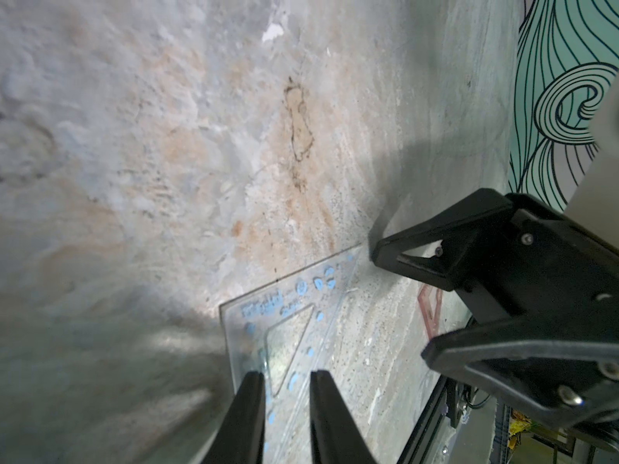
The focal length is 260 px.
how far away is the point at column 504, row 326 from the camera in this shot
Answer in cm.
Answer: 12 cm
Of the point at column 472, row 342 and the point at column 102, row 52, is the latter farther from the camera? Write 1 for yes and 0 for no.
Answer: 0
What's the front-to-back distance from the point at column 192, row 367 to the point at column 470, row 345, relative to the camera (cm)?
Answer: 4 cm
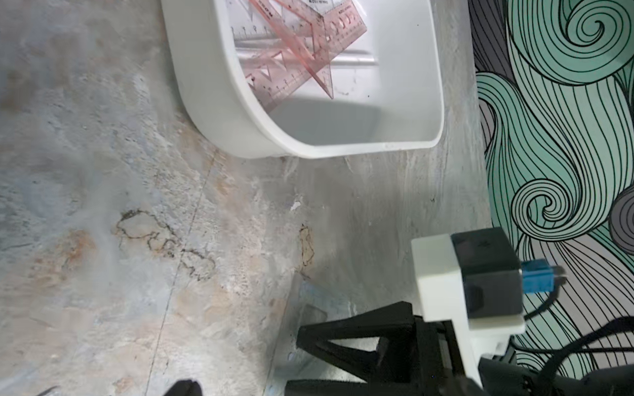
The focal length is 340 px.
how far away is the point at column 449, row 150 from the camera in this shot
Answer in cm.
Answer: 51 cm
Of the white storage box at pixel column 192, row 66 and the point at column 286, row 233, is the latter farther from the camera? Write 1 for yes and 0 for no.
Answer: 1
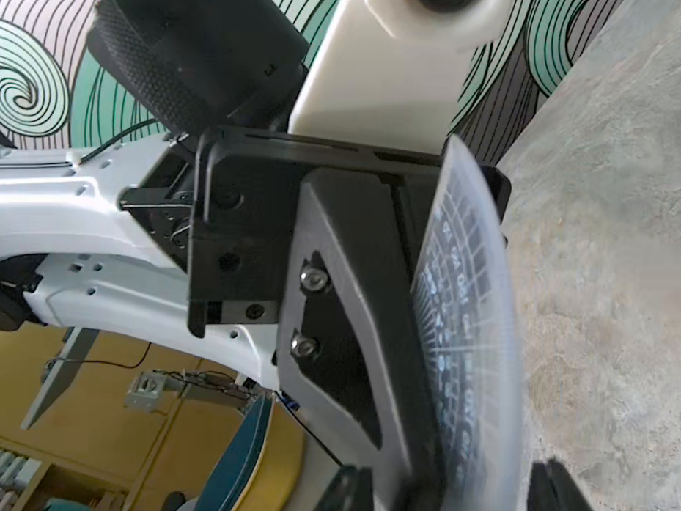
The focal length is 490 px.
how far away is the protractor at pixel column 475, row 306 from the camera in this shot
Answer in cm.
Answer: 9 cm
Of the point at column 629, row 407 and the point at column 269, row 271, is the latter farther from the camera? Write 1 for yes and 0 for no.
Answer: 0
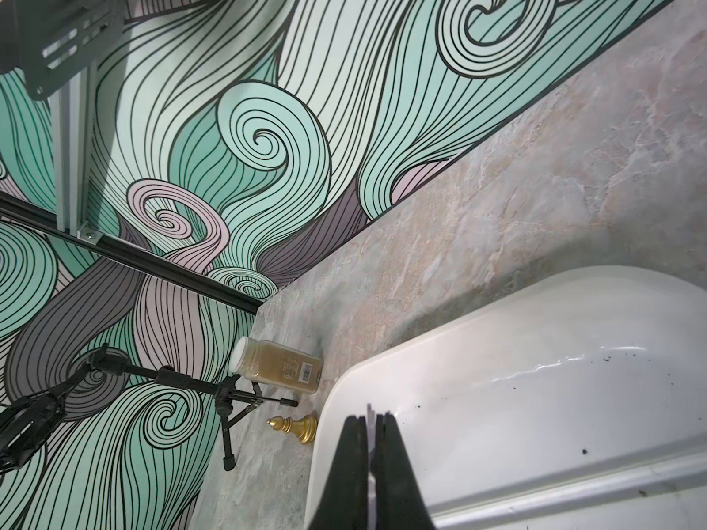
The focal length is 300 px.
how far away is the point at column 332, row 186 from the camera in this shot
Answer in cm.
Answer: 45 cm
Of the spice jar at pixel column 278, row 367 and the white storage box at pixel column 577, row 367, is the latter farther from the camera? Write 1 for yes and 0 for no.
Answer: 0
